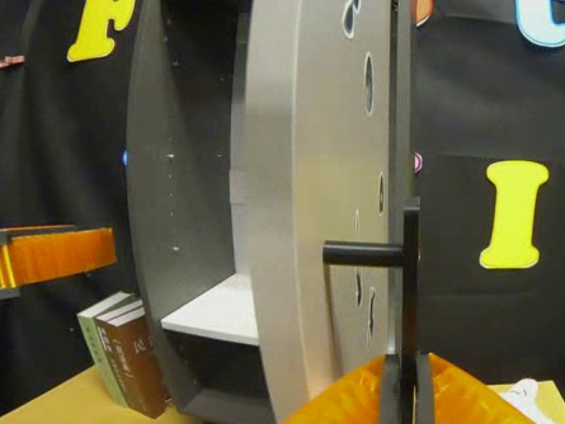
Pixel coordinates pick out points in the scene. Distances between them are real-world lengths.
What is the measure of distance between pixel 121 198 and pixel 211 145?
398 millimetres

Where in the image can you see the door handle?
[404,265]

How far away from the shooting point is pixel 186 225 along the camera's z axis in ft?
2.005

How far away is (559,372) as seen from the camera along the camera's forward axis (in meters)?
0.865

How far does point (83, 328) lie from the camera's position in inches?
24.99

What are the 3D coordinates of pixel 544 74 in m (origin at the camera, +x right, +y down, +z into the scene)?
(0.592, -0.365, 0.749)

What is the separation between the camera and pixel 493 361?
2.946 ft

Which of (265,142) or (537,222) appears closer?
(265,142)

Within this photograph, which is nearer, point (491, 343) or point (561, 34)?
point (561, 34)

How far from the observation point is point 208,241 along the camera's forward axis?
2.214 feet

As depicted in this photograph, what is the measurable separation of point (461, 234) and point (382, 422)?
853 millimetres

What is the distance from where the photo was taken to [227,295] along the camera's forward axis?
0.643m

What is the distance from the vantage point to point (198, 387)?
598 mm

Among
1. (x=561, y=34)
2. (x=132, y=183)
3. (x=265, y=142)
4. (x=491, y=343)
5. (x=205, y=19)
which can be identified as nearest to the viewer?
(x=265, y=142)

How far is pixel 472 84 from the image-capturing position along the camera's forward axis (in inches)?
31.13

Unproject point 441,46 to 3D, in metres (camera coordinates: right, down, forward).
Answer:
(0.339, -0.424, 0.790)

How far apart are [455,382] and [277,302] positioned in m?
0.058

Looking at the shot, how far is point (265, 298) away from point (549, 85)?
953 millimetres
